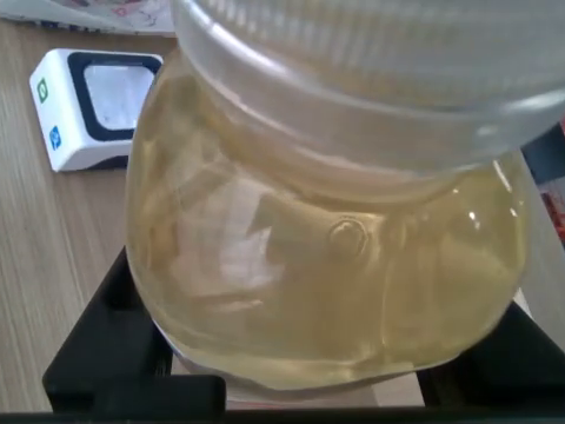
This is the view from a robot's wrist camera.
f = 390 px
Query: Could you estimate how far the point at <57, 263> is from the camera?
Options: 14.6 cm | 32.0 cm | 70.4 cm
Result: 32.0 cm
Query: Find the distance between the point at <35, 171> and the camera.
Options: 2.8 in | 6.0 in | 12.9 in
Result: 12.9 in
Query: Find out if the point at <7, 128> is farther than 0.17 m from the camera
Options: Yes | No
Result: Yes
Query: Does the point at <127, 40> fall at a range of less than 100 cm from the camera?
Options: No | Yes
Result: Yes
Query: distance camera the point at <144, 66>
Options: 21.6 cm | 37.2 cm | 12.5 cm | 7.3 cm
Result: 37.2 cm
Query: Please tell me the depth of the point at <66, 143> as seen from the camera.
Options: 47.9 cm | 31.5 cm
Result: 31.5 cm
